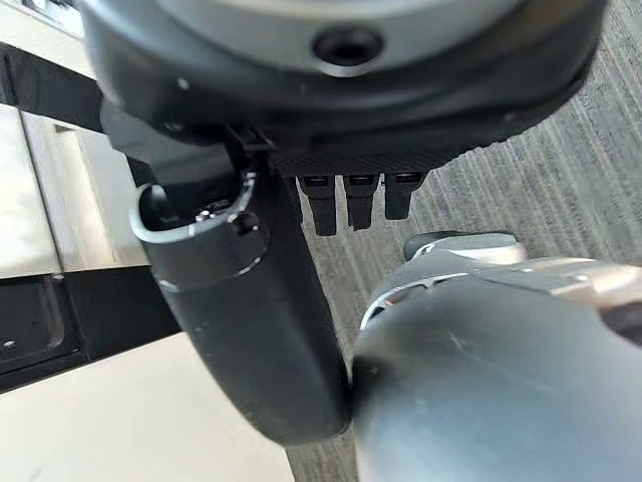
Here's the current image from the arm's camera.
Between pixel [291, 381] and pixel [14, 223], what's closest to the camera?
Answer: pixel [291, 381]
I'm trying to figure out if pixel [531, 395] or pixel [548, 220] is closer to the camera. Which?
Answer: pixel [531, 395]
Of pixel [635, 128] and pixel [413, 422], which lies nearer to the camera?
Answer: pixel [413, 422]
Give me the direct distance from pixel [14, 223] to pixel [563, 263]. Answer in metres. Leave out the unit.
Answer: 0.623
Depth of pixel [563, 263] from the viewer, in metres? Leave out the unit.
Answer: 0.121
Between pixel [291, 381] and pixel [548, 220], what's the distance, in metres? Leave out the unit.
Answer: 0.624
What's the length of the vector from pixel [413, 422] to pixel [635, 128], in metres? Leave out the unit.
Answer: 0.689
